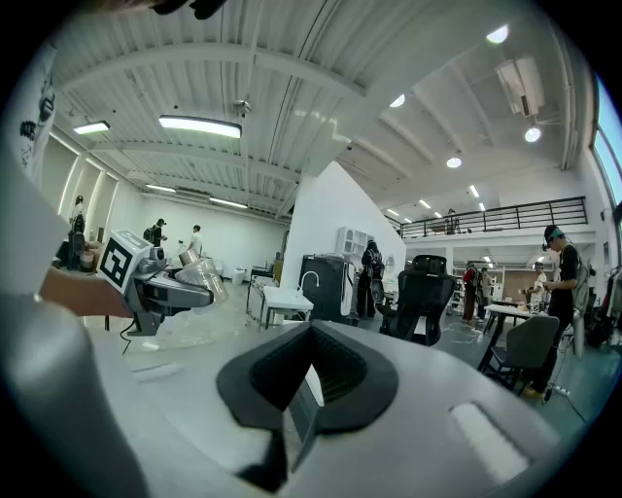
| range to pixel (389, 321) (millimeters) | 1330 |
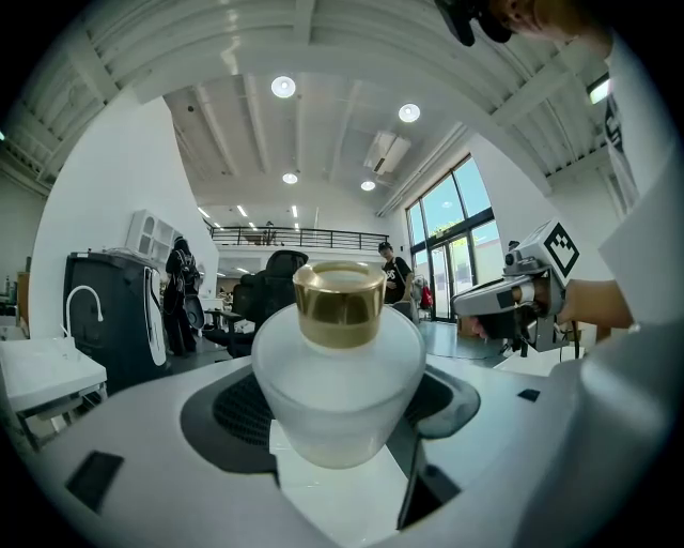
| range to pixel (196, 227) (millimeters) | 2696 |
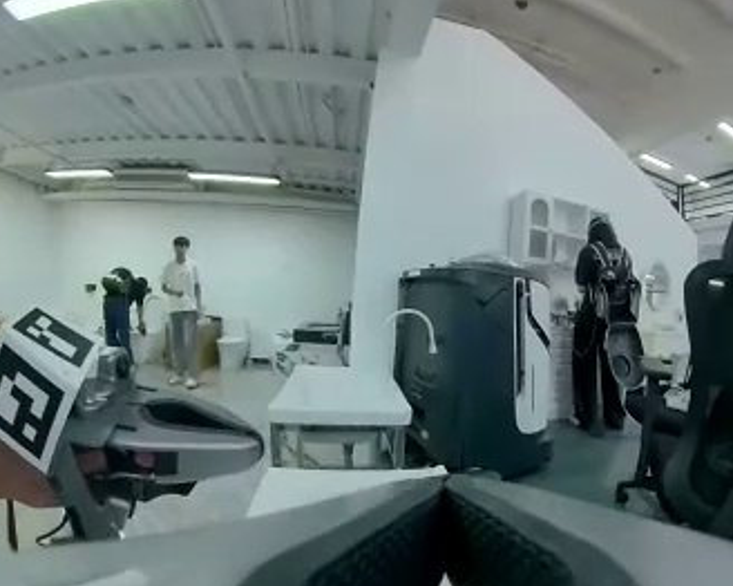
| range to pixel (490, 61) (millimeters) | 2703 |
